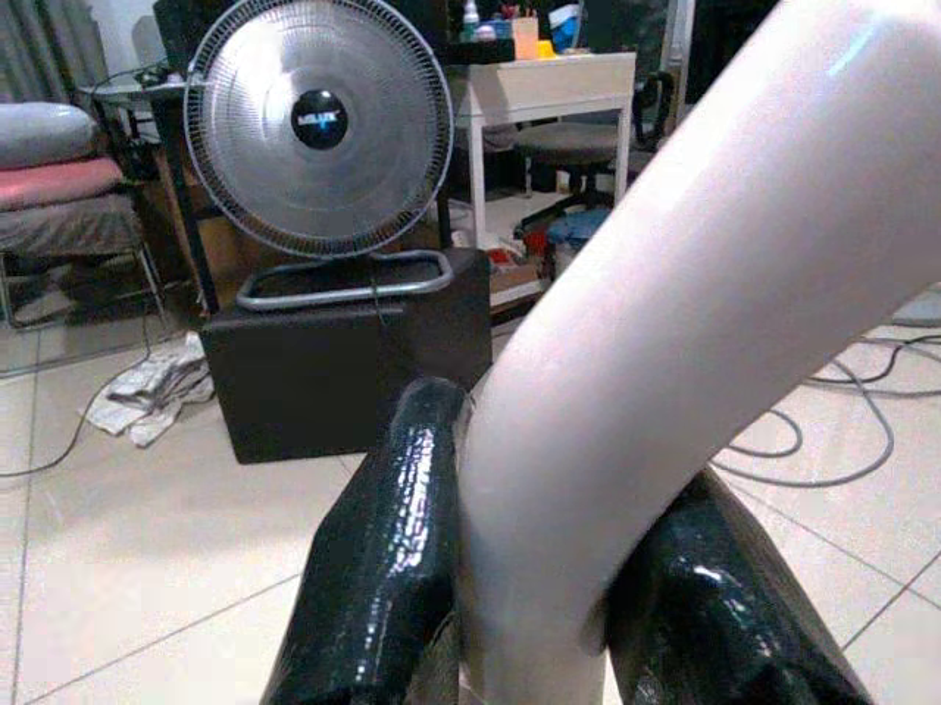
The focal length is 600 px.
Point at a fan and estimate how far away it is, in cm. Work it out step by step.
Position in the image: (321, 125)
Edges: (193, 155), (449, 155)
Size in pixels = 449 - 193 = 256 px
True size: about 40.5 cm
Distance = focal length * true size / size in pixels = 600 * 40.5 / 256 = 94.9 cm
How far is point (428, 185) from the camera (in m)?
0.991
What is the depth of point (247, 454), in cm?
106.6
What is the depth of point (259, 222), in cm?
96.6
